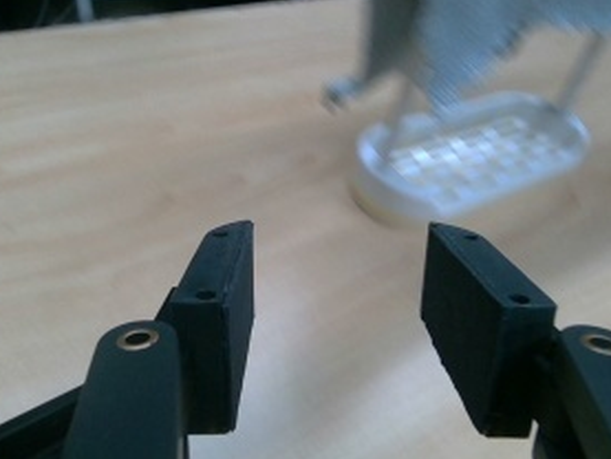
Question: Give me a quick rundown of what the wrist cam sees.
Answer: Two black gripper fingers are open over a light wood-grain surface, with nothing between them. At the upper right there's a blurry pale oval base with a grid pattern and thin uprights, with grey textured material hanging over it. The top left corner is dark.

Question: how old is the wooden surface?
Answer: Can't tell from the photo.

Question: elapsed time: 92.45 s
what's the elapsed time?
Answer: 92.45 s

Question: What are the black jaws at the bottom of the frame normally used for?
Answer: They're for gripping and holding objects.

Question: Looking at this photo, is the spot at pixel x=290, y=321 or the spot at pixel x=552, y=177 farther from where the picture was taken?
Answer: spot at pixel x=552, y=177

